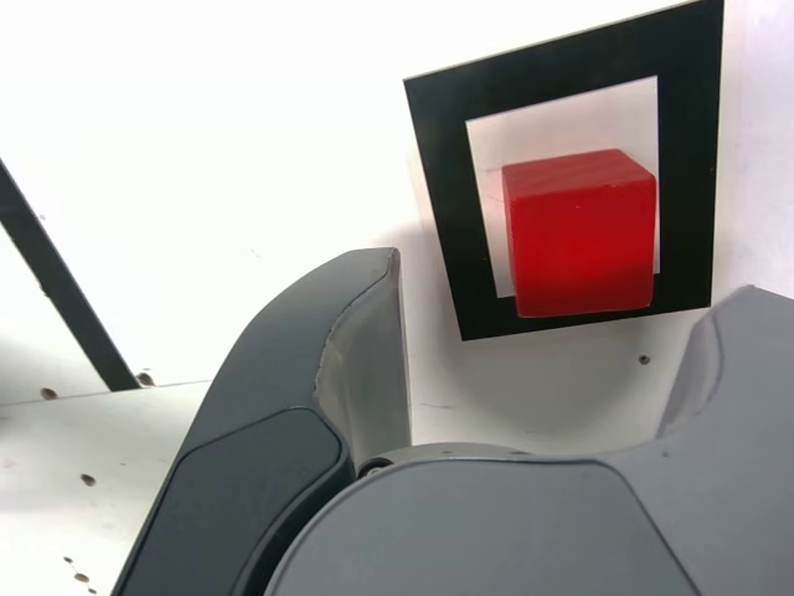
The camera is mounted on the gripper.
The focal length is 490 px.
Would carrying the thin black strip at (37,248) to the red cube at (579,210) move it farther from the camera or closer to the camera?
Closer.

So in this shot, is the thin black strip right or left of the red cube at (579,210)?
Left.

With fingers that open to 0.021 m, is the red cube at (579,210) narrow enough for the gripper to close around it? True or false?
False.

